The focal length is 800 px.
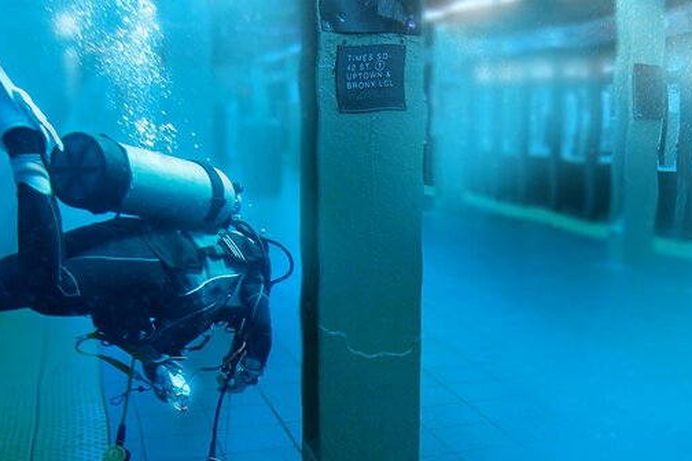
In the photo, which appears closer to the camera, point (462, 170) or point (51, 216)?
point (51, 216)

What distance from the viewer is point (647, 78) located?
4.97 metres

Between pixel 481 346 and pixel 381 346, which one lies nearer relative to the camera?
pixel 381 346

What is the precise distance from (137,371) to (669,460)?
118 inches

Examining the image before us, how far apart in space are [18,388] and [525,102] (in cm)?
999

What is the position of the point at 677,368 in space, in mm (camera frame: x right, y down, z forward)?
(2506, 1042, 6106)

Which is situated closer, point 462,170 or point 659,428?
point 659,428

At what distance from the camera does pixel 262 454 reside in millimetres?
4272

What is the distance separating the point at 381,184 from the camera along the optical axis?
3.04m

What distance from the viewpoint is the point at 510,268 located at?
380 inches

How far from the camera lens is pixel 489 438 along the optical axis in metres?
4.74

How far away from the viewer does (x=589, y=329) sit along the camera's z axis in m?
7.13

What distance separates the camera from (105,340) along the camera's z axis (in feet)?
9.87

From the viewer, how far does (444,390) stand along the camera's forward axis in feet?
18.0

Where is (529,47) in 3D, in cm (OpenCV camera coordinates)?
(277, -277, 1213)

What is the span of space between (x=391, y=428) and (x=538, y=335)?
13.3ft

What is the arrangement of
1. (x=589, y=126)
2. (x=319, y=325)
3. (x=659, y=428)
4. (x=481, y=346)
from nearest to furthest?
(x=319, y=325) < (x=659, y=428) < (x=481, y=346) < (x=589, y=126)

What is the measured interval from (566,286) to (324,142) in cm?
642

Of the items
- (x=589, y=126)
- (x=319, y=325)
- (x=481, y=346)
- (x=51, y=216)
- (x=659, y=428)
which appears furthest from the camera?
(x=589, y=126)

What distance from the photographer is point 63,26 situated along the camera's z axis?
3.10 m

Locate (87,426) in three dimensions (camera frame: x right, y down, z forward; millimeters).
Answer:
(-1427, 1078, 4441)

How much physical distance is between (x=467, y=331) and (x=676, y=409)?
2029 mm

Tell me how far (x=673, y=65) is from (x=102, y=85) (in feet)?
13.2
